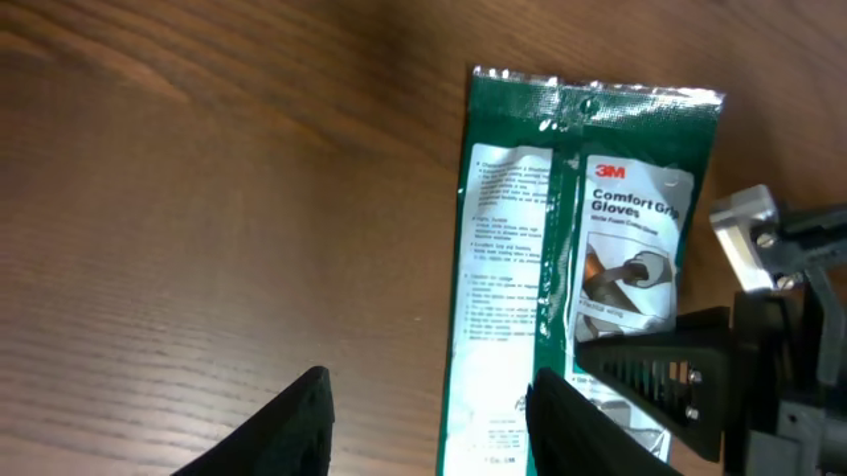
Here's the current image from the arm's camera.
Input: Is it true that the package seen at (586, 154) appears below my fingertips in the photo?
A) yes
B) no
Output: B
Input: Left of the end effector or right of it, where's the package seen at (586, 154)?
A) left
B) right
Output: B
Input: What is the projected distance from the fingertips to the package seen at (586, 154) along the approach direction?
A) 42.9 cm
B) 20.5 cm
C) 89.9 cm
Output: B
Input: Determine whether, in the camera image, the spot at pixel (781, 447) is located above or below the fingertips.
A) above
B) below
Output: B
